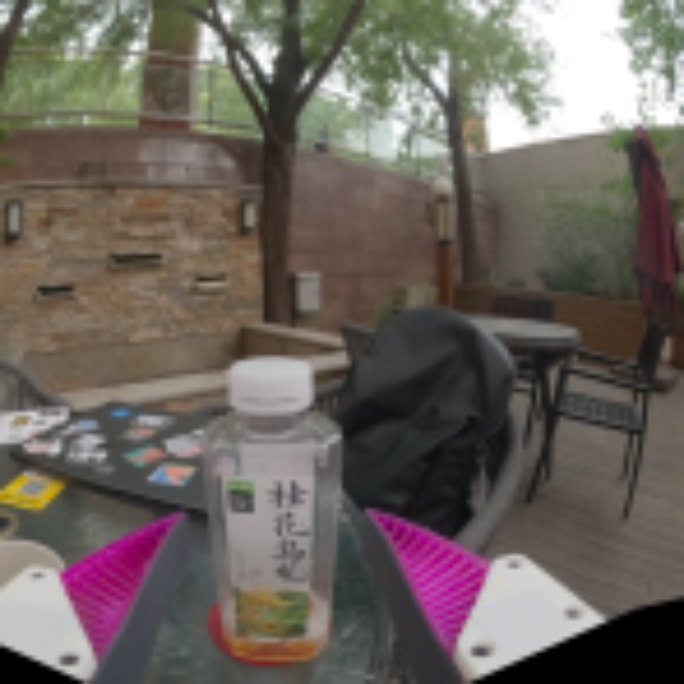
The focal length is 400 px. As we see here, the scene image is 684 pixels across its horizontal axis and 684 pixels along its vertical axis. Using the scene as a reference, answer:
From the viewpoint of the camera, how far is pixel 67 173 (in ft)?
8.386

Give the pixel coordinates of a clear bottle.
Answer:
[274,519]

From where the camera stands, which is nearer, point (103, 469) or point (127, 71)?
point (103, 469)

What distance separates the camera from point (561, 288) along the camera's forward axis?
3.399 m

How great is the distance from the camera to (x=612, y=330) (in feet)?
9.006

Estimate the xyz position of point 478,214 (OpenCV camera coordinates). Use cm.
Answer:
(157.3, -142.2, 422.5)

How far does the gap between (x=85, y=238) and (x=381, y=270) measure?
9.851 feet

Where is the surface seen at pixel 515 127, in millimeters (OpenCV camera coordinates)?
(1947, -2281, 3571)

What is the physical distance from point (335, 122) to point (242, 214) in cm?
149.4

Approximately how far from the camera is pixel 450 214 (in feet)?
12.961

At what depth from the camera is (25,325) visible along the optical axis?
2.452 m

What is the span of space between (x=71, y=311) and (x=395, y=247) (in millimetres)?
3388

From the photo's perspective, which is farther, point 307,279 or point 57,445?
point 307,279

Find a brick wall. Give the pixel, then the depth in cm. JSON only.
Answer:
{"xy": [177, 261], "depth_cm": 320.6}

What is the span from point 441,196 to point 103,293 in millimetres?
3340

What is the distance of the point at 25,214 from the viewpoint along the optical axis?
7.685ft

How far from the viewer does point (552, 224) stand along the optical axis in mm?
3440

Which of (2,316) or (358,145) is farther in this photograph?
(358,145)

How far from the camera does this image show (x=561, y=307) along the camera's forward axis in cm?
316.1
